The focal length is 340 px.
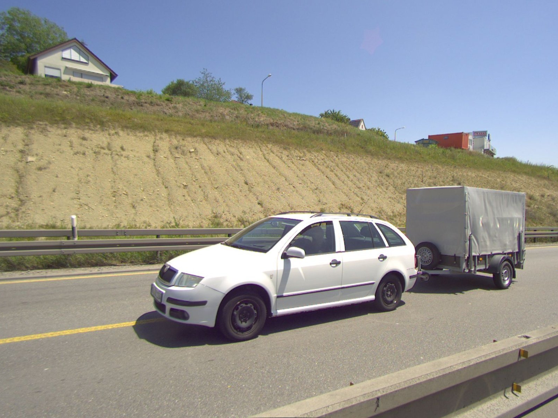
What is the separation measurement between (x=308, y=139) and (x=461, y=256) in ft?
63.8

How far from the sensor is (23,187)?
12682 mm

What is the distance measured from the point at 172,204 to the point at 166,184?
1464 mm

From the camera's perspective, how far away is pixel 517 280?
728cm

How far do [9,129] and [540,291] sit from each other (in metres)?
19.6

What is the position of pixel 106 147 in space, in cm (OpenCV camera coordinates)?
(-809, -276, 1646)

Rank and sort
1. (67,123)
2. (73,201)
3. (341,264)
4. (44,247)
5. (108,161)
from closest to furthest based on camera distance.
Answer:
(341,264)
(44,247)
(73,201)
(108,161)
(67,123)

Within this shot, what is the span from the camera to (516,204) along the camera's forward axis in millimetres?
7668

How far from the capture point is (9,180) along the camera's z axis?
505 inches

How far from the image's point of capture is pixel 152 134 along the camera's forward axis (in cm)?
1885

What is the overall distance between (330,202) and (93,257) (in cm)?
1256

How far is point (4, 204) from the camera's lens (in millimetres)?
11721

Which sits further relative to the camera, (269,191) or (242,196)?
(269,191)

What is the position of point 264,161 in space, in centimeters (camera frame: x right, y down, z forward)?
(-82, -271, 2035)

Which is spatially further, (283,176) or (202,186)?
(283,176)

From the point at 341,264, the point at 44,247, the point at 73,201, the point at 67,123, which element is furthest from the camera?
the point at 67,123

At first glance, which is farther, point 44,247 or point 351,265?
point 44,247

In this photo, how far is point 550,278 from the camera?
25.6ft

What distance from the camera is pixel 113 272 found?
24.9 feet

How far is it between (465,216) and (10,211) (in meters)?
13.4

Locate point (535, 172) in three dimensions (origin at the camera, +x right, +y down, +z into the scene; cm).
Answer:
(3273, -448, 4281)

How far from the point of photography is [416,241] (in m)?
5.67

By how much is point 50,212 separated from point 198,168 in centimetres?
690
